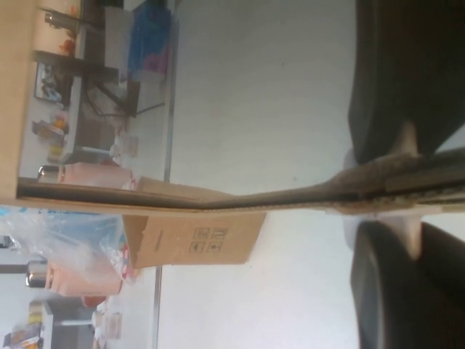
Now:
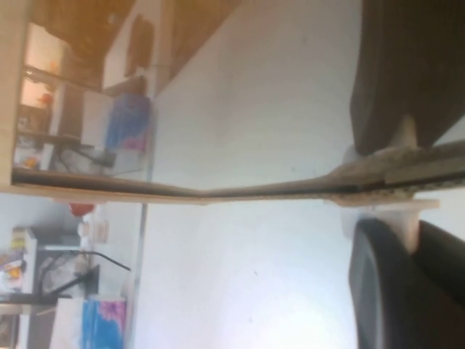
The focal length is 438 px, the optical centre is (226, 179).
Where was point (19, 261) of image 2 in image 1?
[36, 337]
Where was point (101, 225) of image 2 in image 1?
[114, 320]
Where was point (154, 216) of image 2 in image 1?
[166, 322]
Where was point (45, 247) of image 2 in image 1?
[61, 323]
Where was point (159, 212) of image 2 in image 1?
[171, 320]
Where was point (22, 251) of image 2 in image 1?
[40, 326]
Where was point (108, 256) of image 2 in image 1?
out of view
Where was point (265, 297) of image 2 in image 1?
out of view
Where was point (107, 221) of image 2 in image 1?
[120, 315]
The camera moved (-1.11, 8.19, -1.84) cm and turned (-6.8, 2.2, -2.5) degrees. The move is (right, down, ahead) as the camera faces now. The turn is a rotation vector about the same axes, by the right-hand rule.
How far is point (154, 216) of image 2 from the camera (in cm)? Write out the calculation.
Match in image 1: (166, 322)
Lens distortion: small
Corrected for the turn = (166, 322) rotated by (6.8, -2.2, 2.5) degrees = (146, 264)
Shift in y = 264 - 216 = 48 px
Pixels from centre = 264 - 179 = 85 px
Depth = (focal length · move down - pixels from centre · move ahead) / shift = (438 · 8.19 - 85 · (-1.84)) / 48 = (3587.22 - (-156.4)) / 48 = 3743.62 / 48 = 78.0 cm
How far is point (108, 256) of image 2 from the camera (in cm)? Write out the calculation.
Match in image 1: out of view, so can't triangulate
Estimated depth ≈ 104.1 cm
